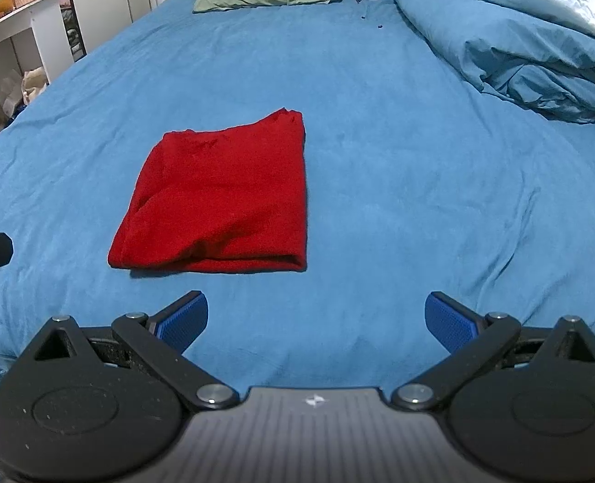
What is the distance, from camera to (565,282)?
226mm

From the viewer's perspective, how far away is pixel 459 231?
0.272 metres

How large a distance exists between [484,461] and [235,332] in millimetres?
198

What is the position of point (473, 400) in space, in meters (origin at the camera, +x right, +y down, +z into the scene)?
(0.033, 0.031, 0.053)

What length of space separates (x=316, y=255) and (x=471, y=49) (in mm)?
661

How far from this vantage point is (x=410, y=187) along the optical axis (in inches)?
12.40

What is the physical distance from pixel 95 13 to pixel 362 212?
1680mm

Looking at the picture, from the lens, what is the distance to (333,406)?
0.190 feet

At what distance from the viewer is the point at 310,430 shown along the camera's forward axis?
2.04 inches

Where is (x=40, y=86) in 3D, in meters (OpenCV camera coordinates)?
(-0.971, -0.555, 0.901)

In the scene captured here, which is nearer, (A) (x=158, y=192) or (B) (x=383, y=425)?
(B) (x=383, y=425)

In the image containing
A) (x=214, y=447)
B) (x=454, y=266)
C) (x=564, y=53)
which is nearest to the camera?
(x=214, y=447)

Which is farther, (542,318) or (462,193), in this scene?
(462,193)

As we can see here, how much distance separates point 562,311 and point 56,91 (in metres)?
1.177

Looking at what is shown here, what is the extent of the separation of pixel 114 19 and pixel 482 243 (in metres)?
1.887

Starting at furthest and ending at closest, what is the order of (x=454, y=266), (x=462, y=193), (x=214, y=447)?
(x=462, y=193), (x=454, y=266), (x=214, y=447)

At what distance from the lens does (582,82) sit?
1.505 ft

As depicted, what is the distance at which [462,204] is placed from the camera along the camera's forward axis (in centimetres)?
29.8

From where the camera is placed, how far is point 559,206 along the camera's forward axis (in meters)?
0.291

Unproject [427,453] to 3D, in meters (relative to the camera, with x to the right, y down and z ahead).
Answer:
(0.020, 0.035, 0.045)

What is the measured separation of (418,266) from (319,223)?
90 millimetres

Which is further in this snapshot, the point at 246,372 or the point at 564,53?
the point at 564,53

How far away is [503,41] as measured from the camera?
53.9cm
